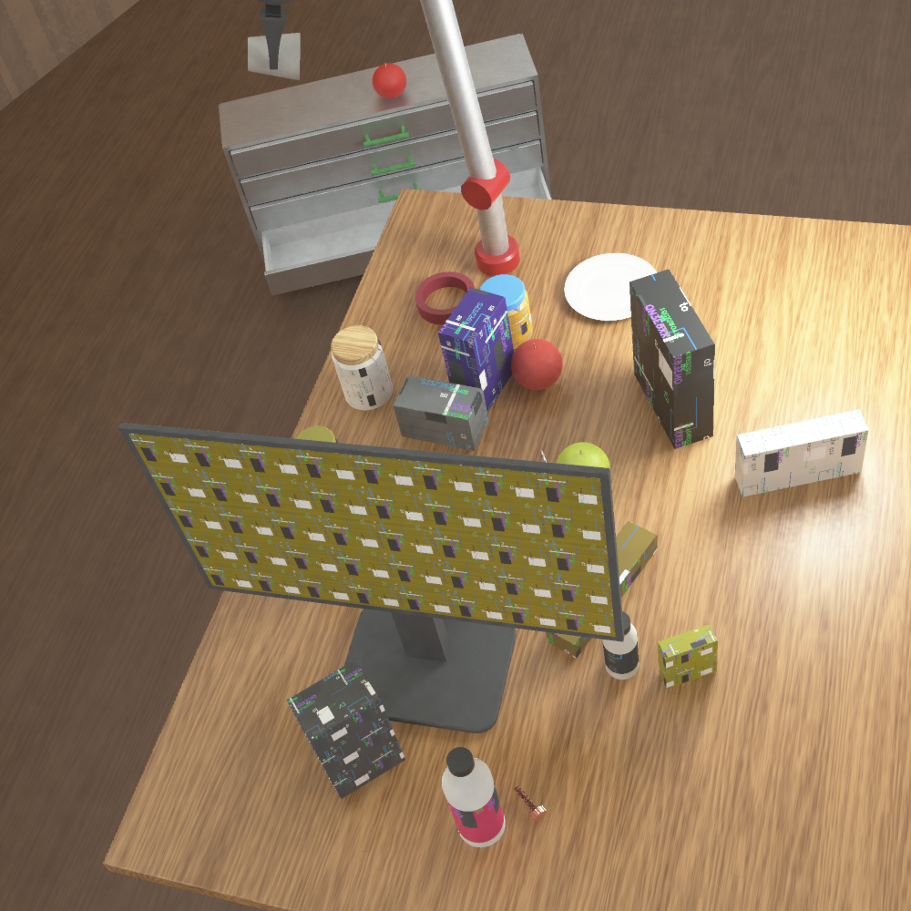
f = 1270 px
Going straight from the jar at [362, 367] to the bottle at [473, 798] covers 0.72 metres.
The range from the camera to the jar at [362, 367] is 1.90 metres.
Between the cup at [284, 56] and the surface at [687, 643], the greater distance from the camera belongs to the cup at [284, 56].
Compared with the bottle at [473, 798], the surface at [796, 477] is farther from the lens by 0.34 metres.
